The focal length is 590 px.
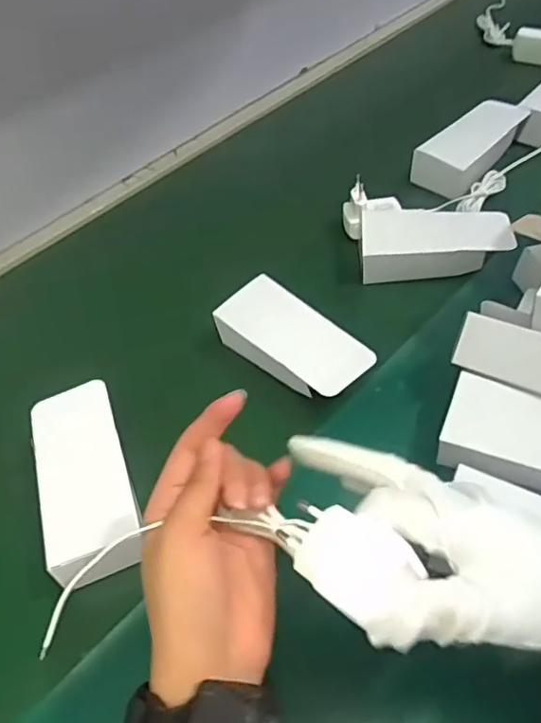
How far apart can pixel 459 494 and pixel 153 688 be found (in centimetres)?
16.3

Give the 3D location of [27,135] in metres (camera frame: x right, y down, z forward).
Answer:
(-0.284, -0.264, 0.699)

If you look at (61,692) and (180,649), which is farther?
(61,692)

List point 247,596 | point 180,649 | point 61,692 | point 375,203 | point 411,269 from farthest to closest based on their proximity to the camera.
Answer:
point 375,203 → point 411,269 → point 61,692 → point 247,596 → point 180,649

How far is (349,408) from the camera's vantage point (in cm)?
51.1

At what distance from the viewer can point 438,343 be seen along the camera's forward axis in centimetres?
51.9

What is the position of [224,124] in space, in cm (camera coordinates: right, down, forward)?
(-6.2, -31.7, 79.4)

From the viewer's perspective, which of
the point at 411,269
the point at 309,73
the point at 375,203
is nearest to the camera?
the point at 411,269

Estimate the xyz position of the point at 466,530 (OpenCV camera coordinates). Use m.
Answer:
(0.090, 0.077, 0.269)

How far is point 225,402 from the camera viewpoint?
1.012 ft

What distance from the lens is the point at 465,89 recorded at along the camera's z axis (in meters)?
0.838

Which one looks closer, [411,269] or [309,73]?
[411,269]

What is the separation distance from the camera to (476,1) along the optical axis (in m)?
0.962

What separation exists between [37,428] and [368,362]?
10.50 inches

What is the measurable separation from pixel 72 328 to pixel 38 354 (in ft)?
0.178

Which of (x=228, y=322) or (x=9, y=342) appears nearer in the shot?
(x=228, y=322)

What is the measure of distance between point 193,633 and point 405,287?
423 mm

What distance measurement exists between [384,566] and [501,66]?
2.889 ft

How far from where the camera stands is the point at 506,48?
876 millimetres

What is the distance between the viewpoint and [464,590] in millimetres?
254

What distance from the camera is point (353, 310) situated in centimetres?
60.2

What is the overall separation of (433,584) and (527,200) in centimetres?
59.5

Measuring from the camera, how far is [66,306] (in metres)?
0.785
